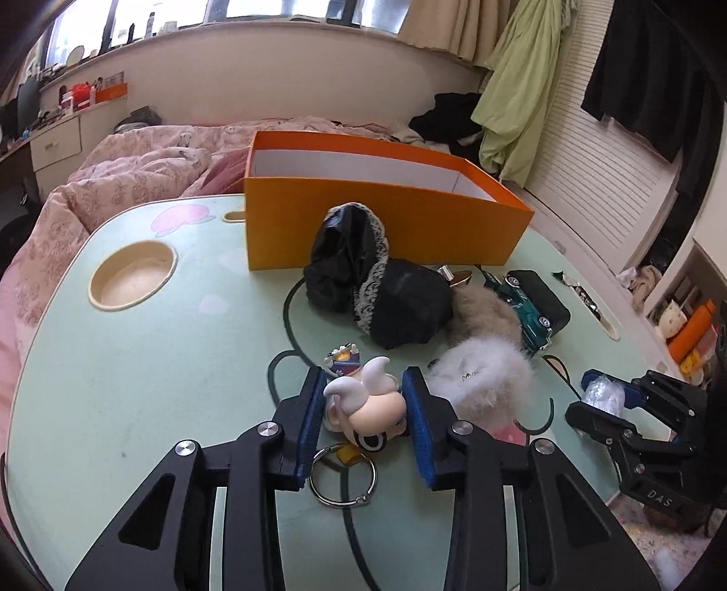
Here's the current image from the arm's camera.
Operator: I want to know how far the doll at column 363, row 404 is from the camera. A rough figure will do.
Robot: 0.10 metres
Operator: Can you tell me whether the surface at column 310, row 491 or the black cloth at column 363, row 277 is closer to the camera?
Robot: the surface at column 310, row 491
Operator: When you look at this picture and think about how far things are from the camera, which would you say is nearer, the brown puff at column 481, row 313 or the dark block at column 545, row 296?
Robot: the brown puff
Operator: Does the table at column 136, row 387 appear deeper in the image than the toy car at column 527, row 309? (yes/no)
Robot: no
Operator: Where along the depth axis is the white puff at column 481, row 377, counting from the camera? A rough figure will do.
Robot: 0.11 metres
